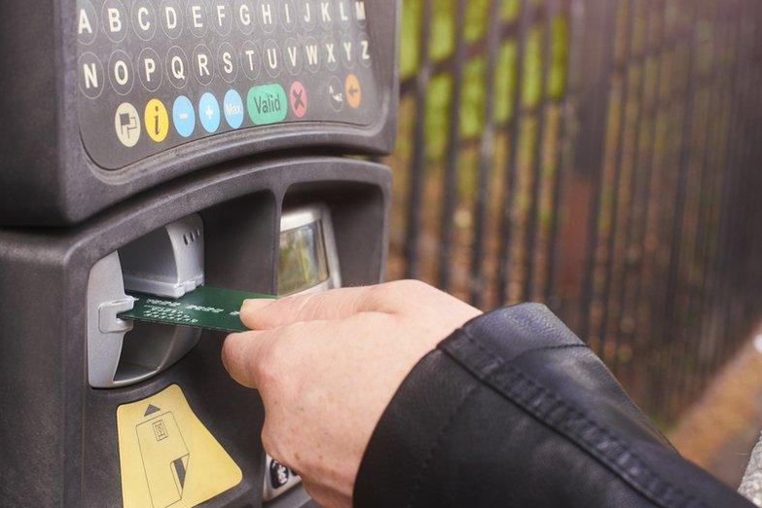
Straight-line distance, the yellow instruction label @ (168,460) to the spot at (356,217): 17.7 cm.
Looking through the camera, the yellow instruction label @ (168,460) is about 64.4 cm away.
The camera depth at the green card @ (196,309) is 61.7 cm.
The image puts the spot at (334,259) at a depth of 76.2 cm.
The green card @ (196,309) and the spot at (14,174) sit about 10.2 cm from each other.
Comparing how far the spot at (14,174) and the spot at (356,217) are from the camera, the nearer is the spot at (14,174).
